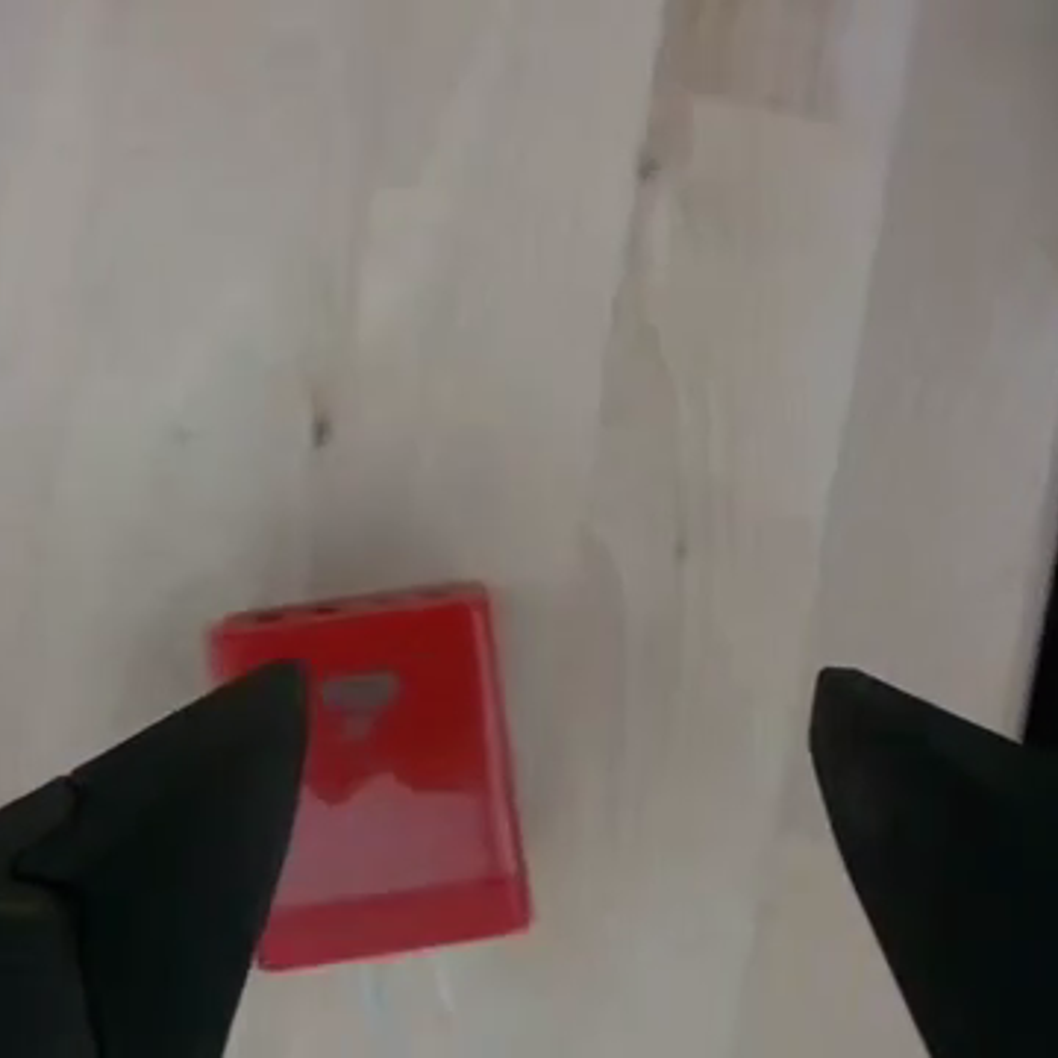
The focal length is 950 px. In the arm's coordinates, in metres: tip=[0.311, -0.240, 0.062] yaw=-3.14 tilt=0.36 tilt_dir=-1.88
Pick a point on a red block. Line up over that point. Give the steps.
Red block: pixel (374, 771)
Spot straight below the gripper: (504, 659)
Gap right in the picture ≈ -0.020 m
Gap up in the picture ≈ -0.018 m
Picture right, in the arm's axes = (cos(yaw), sin(yaw)) = (cos(-3.14), sin(-3.14)) = (-1.000, -0.002)
Picture up, in the arm's axes = (-sin(yaw), cos(yaw)) = (0.002, -1.000)
Move = gap right · picture right + gap up · picture up = -0.020 · (-1.000, -0.002) + (-0.018) · (0.002, -1.000) = (0.020, 0.018) m
Goal = tip + move = (0.311, -0.240) + (0.020, 0.018) = (0.331, -0.222) m
Distance to move = √(0.020² + 0.018²) = 0.027 m
Lined up before moving (within 0.02 m)? 0.027 ≥ 0.02, so no
